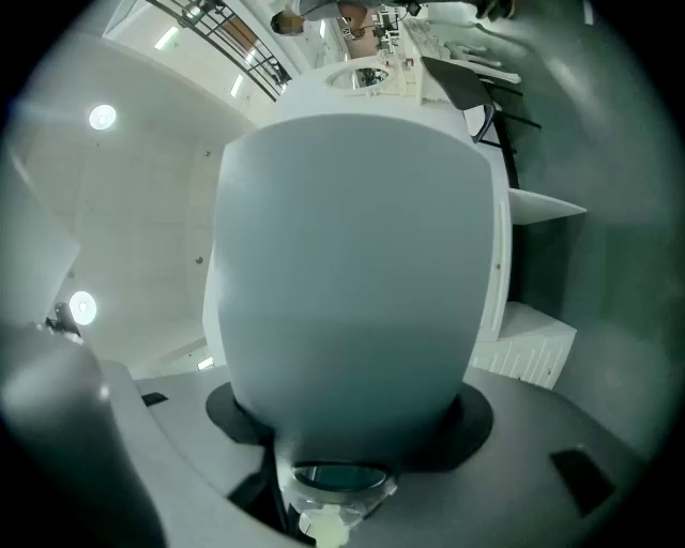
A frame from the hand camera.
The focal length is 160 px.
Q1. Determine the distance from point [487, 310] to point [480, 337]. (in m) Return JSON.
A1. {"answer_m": 0.114}

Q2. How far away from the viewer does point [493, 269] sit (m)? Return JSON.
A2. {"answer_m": 0.453}

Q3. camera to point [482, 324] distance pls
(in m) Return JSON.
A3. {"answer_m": 0.493}

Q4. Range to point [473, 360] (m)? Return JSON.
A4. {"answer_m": 0.515}

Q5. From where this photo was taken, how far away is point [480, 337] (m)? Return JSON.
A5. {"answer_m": 0.500}

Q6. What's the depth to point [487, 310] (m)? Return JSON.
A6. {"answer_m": 0.480}

